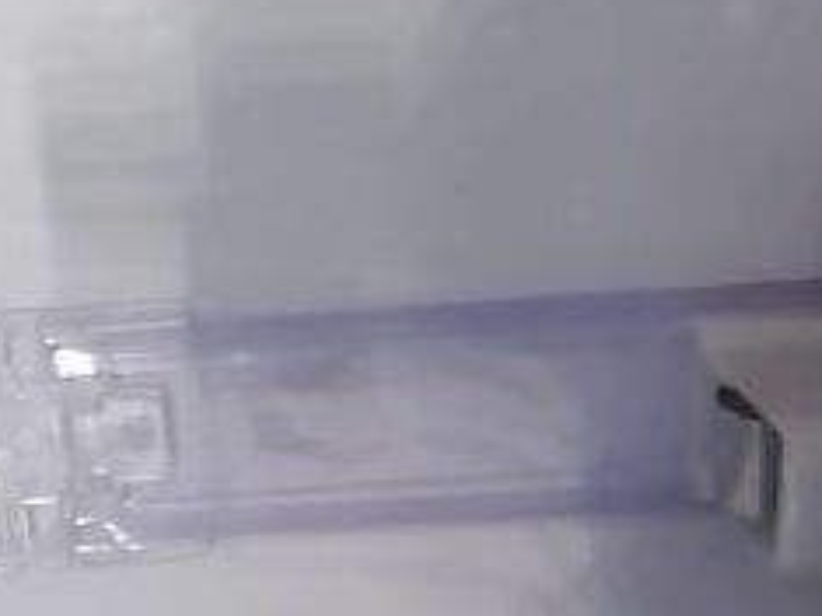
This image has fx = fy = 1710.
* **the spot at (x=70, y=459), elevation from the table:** 0 millimetres.
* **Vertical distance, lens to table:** 234 millimetres.
